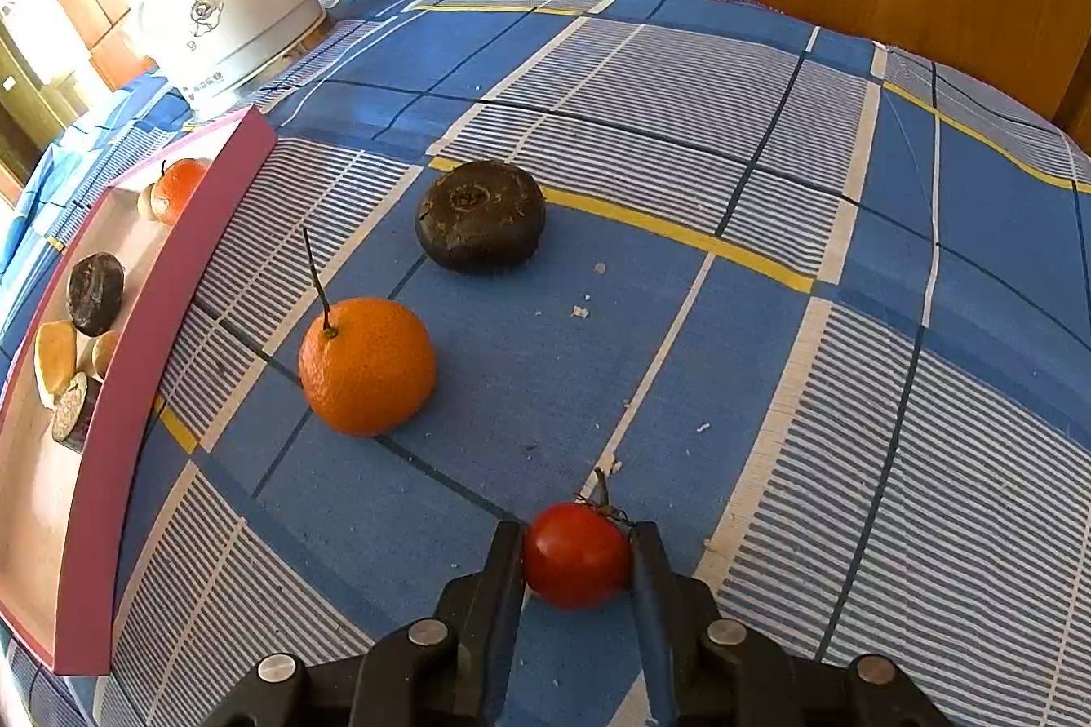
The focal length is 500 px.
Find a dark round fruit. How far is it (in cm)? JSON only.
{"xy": [484, 214], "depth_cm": 15.2}
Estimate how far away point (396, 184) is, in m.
0.194
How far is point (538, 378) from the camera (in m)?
0.149
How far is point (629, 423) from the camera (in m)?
0.140
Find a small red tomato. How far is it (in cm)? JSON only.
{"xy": [574, 548], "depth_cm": 10.8}
